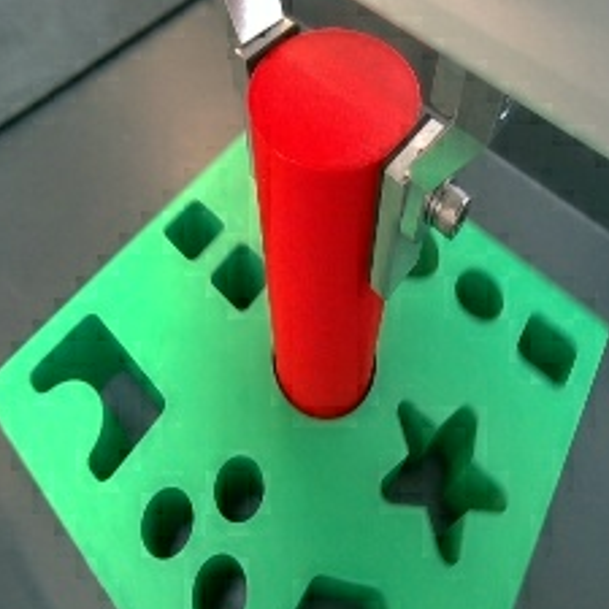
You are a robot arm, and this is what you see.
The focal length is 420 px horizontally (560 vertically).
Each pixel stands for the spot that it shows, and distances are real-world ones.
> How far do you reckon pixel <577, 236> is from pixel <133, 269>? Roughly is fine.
About 31 centimeters.
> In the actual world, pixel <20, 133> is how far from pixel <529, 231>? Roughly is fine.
About 40 centimeters.
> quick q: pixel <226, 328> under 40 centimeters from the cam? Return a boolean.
True
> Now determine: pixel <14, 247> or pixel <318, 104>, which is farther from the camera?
Pixel <14, 247>.
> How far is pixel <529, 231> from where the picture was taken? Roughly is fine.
About 31 centimeters.
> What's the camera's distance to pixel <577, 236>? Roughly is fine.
About 31 centimeters.
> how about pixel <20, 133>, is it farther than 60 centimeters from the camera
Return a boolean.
False
